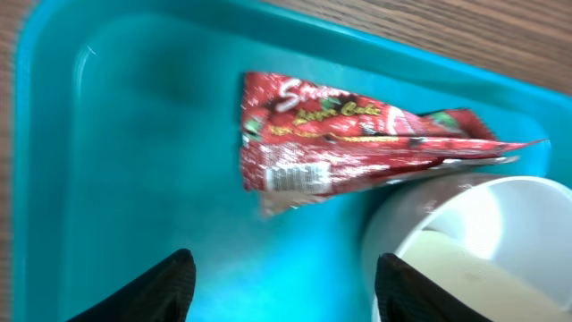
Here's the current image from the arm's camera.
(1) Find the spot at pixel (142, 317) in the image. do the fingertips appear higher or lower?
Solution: higher
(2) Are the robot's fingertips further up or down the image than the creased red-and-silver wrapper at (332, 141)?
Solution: down
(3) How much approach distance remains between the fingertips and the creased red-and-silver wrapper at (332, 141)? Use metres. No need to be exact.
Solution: 0.06
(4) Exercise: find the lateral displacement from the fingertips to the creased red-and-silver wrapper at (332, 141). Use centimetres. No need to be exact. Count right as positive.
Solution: 2
